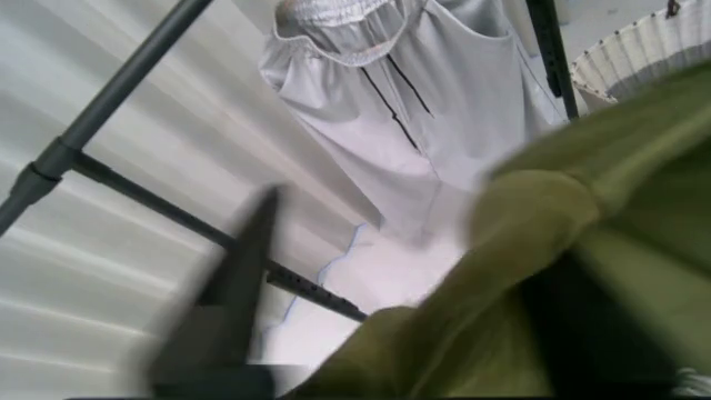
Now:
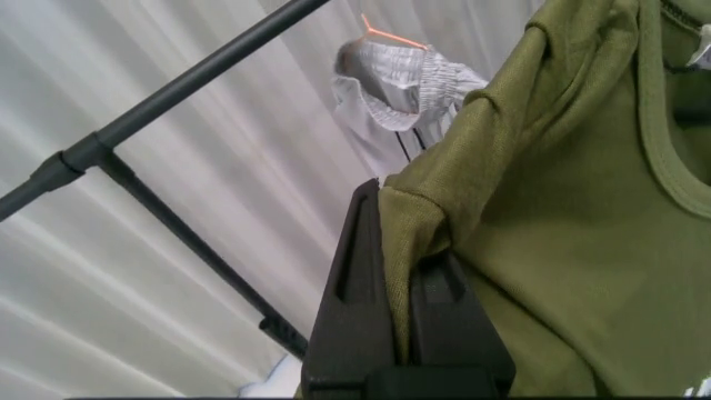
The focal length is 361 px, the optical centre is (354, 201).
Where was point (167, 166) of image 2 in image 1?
[135, 145]
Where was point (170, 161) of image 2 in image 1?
[137, 140]
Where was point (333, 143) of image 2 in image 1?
hidden
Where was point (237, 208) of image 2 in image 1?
[216, 173]
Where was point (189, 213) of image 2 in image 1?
[171, 187]
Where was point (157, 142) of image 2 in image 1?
[118, 123]
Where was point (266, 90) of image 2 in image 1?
[216, 46]
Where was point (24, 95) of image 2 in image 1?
out of view
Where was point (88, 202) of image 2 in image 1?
[67, 197]
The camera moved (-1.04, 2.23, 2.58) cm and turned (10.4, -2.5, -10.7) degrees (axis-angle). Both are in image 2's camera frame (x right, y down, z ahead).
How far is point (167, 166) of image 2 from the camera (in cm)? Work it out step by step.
Same point in image 1: (135, 145)
Lens distortion: small
With the camera's turn undone = (135, 145) rotated by (-10.4, 2.5, 10.7) degrees = (168, 175)
Parallax in y = 175 − 166 = 9 px, too small to triangulate
Depth by eye ≈ 106.3 cm
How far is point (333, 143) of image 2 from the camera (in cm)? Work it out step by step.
Same point in image 1: hidden, so can't triangulate
Depth by eye ≈ 123.7 cm
